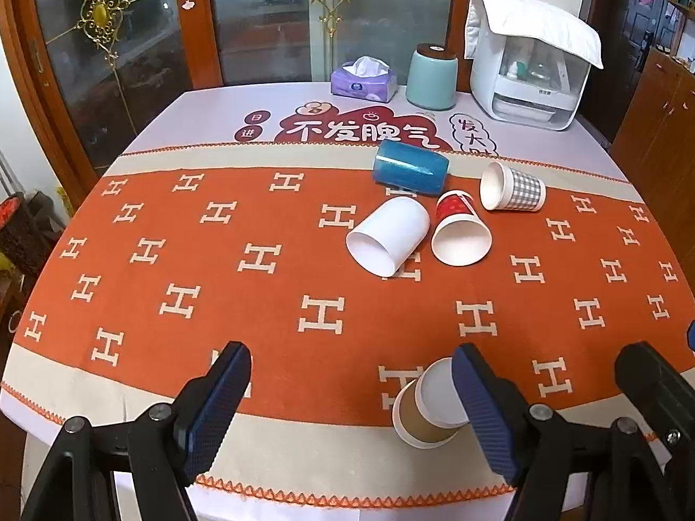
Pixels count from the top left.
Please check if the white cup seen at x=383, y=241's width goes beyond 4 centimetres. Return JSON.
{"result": true}
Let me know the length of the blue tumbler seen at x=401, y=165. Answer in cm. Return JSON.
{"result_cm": 10.5}
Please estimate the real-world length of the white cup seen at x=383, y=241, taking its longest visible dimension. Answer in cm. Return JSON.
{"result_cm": 10.6}
